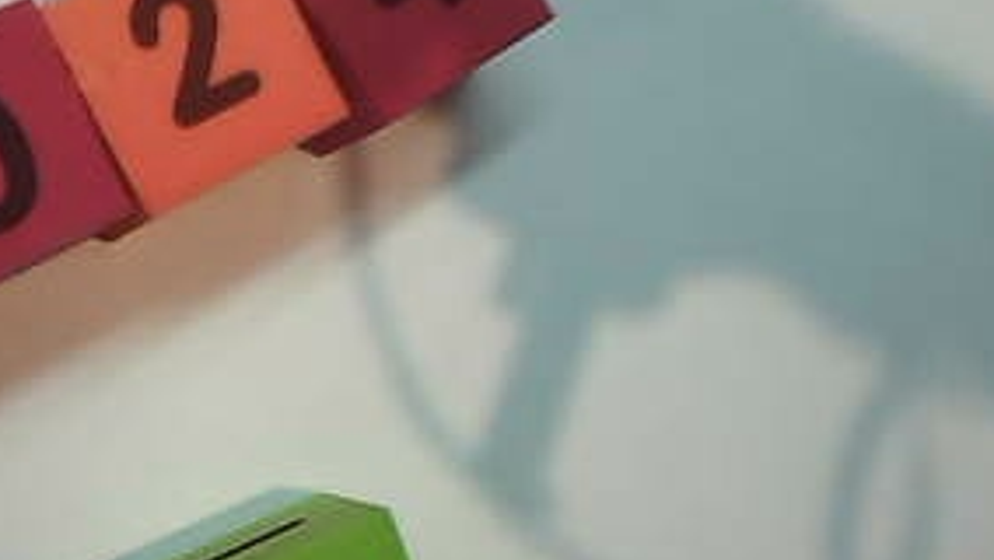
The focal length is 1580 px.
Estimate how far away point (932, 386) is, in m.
0.427
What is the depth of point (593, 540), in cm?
39.4
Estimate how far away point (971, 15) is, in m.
0.452
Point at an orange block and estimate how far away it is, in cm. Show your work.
Pixel: (190, 50)
Endpoints: (96, 112), (299, 11)
Apparent size = sqrt((299 - 96)^2 + (112 - 11)^2) = 227 px
Real size ≈ 5.0 cm
Depth = focal length * real size / apparent size = 1580 * 5.0 / 227 = 34.8 cm
